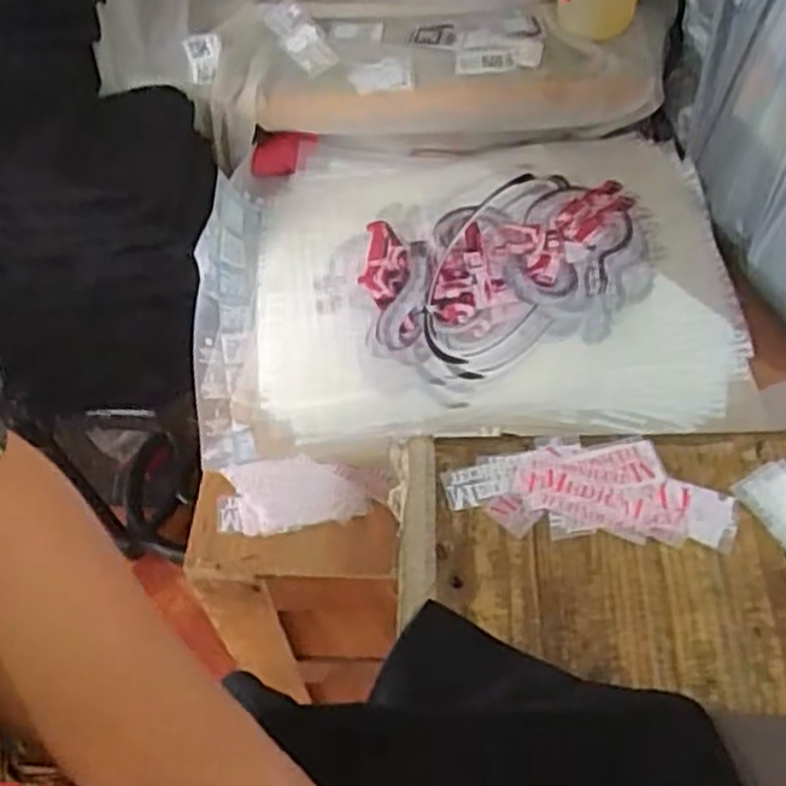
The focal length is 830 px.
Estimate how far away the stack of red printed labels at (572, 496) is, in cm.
66.8
